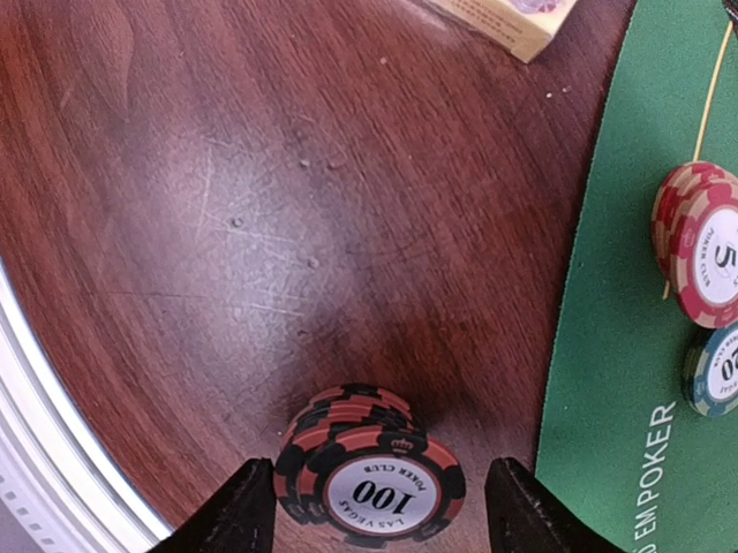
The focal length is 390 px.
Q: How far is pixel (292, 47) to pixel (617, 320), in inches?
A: 4.6
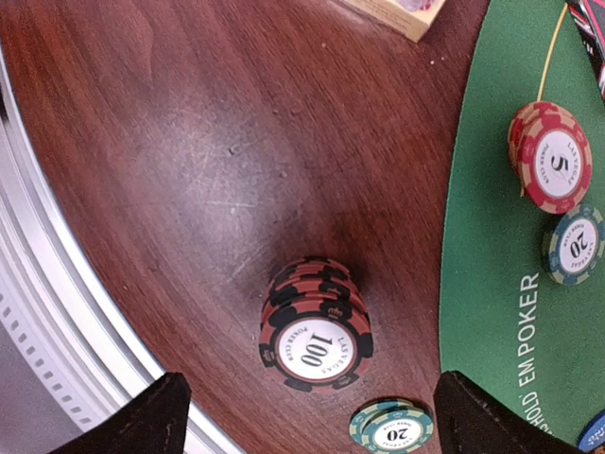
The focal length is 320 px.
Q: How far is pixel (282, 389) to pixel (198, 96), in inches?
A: 5.6
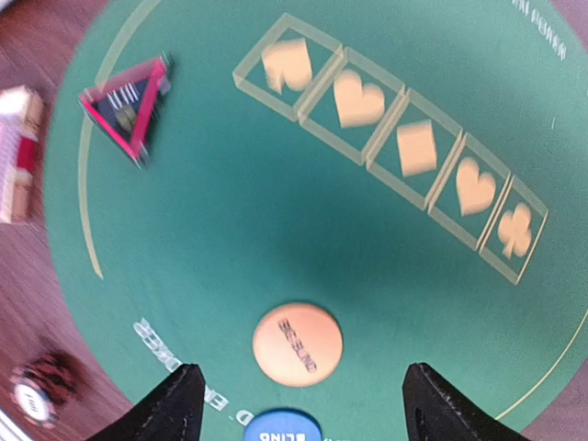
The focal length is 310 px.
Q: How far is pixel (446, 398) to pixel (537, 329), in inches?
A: 6.9
